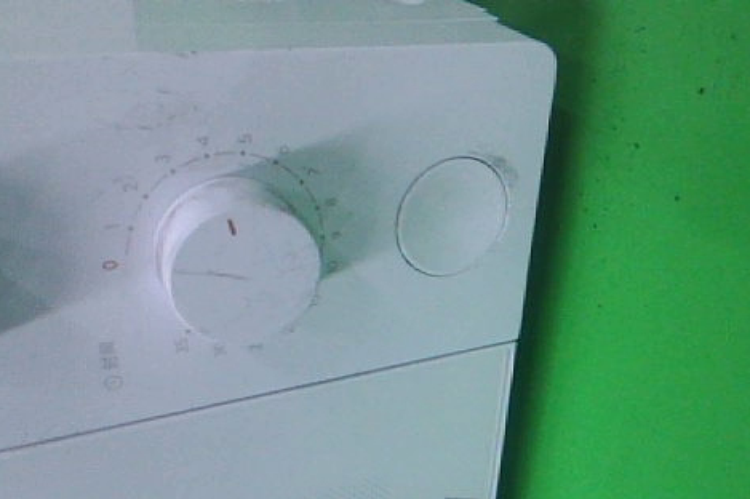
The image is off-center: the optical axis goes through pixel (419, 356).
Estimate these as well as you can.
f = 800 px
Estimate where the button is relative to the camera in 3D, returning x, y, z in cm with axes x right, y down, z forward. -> (0.9, -3.8, 21.5)
